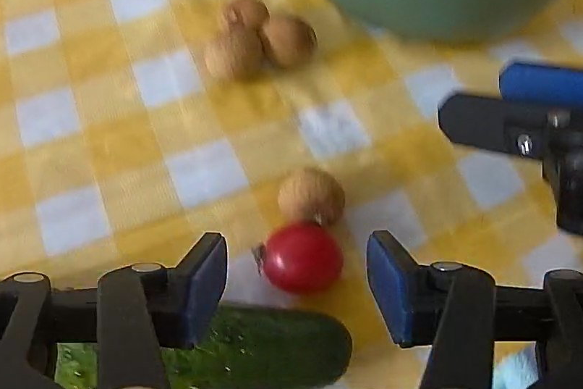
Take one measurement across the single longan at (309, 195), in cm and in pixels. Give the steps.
True span ≈ 2.8 cm
Endpoints: (278, 192), (345, 200)
Apparent span = √((345 - 278)² + (200 - 192)²) = 67 px
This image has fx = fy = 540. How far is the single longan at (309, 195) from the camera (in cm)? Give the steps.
Depth = focal length × true span / apparent span = 540 × 2.8 / 67 = 22.6 cm
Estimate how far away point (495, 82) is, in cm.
28.4
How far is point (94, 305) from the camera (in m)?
0.09
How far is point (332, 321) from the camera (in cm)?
18.4
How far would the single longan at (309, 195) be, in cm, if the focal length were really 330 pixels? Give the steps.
Depth = focal length × true span / apparent span = 330 × 2.8 / 67 = 13.8 cm
